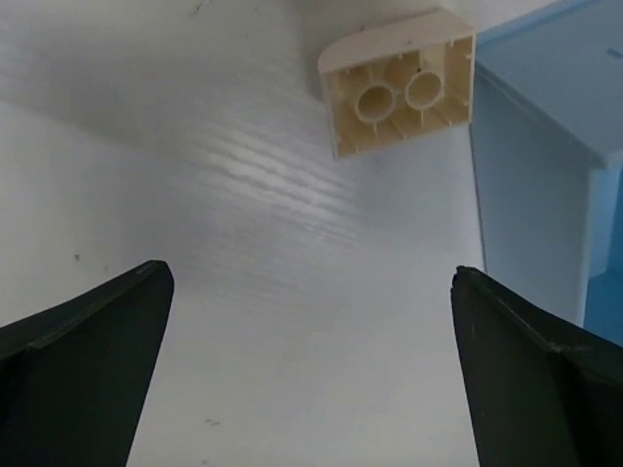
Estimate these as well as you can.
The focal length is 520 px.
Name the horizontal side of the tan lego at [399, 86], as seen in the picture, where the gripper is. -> left
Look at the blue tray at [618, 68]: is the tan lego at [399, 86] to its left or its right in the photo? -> left
